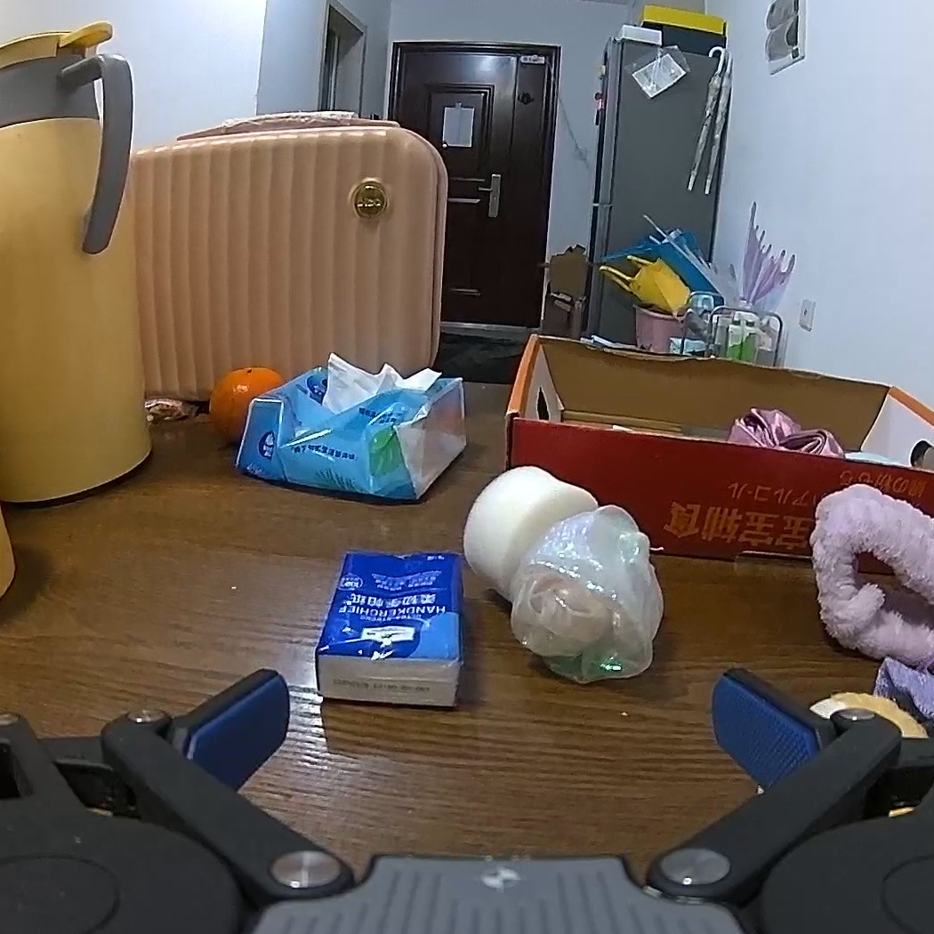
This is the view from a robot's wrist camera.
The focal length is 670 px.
If the image is cropped to the columns between its right edge and the blue tissue pack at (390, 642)'s center, is the jug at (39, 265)'s center inside the crop?
no
Suppose the white roll and the jug swapped spots. In the image, which side of the jug would the white roll then be on: right or left?
left
